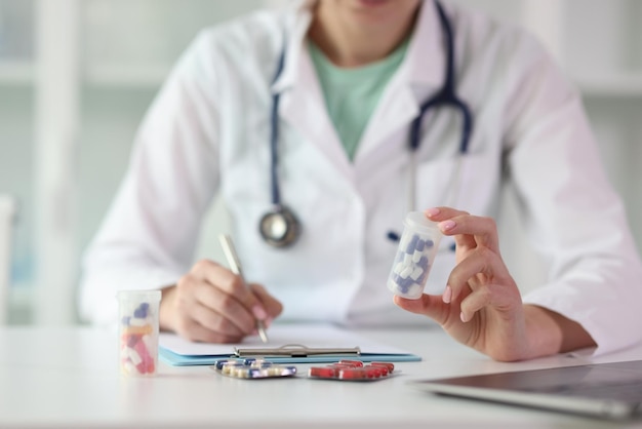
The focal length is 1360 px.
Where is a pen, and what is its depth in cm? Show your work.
Location: (239, 272)
Opposite edges: (223, 234), (266, 342)
Size in pixels = √((266 - 223)² + (342 - 234)²) = 116 px
True size ≈ 11.0 cm
Distance = focal length · true size / size in pixels = 1360 · 11.0 / 116 = 129.0 cm
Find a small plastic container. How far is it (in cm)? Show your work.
Location: (137, 332)
Opposite edges: (137, 290), (137, 376)
Size in pixels = 376 - 290 = 86 px
True size ≈ 6.7 cm
Distance = focal length · true size / size in pixels = 1360 · 6.7 / 86 = 106.0 cm
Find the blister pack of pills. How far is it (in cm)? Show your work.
Location: (252, 368)
Opposite edges: (211, 366), (295, 372)
Size in pixels = √((295 - 211)² + (372 - 366)²) = 84 px
True size ≈ 6.5 cm
Distance = focal length · true size / size in pixels = 1360 · 6.5 / 84 = 105.2 cm
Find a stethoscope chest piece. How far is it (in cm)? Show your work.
Location: (279, 227)
Opposite edges: (268, 211), (291, 243)
Size in pixels = √((291 - 268)² + (243 - 211)²) = 39 px
True size ≈ 4.6 cm
Distance = focal length · true size / size in pixels = 1360 · 4.6 / 39 = 160.4 cm
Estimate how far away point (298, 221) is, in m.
1.616
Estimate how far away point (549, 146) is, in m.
1.588
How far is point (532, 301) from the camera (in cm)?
129.6
